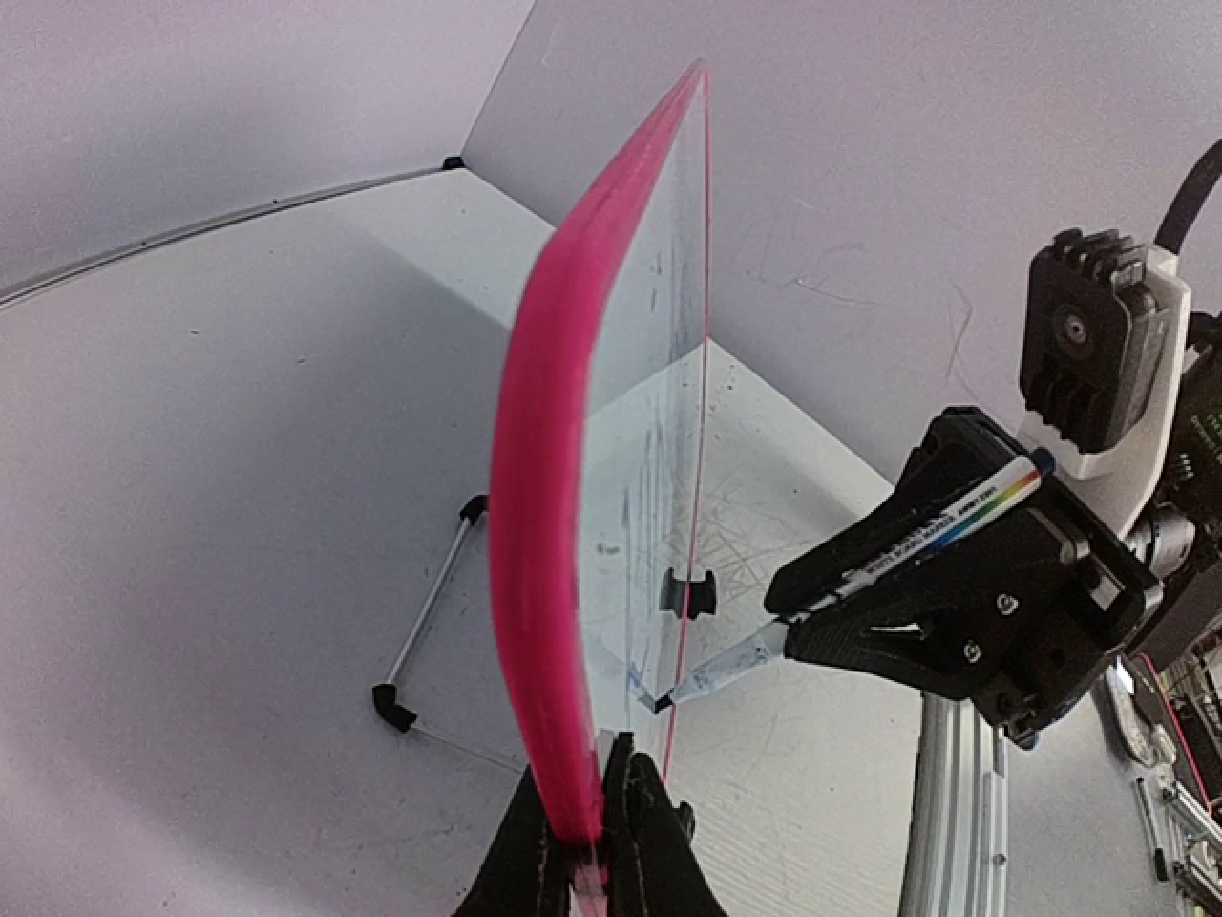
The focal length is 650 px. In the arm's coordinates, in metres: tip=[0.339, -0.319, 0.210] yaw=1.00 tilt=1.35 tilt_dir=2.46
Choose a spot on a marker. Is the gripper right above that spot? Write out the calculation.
Marker: pixel (1016, 482)
Going straight down, the gripper lands at: (375, 914)
Offset right in the picture ≈ 0.109 m
Offset up in the picture ≈ 0.076 m
Picture right, in the arm's axes = (cos(yaw), sin(yaw)) = (cos(1.00), sin(1.00)) = (0.540, 0.841)
Picture up, in the arm's axes = (-sin(yaw), cos(yaw)) = (-0.841, 0.540)
Move = offset right · picture right + offset up · picture up = 0.109 · (0.540, 0.841) + 0.076 · (-0.841, 0.540) = (-0.005, 0.133) m
New position = tip + move = (0.339, -0.319) + (-0.005, 0.133) = (0.334, -0.186) m
Length of the move = √((-0.005)² + 0.133²) = 0.133 m
Lined up (within 0.02 m)? 0.133 ≥ 0.02, so no
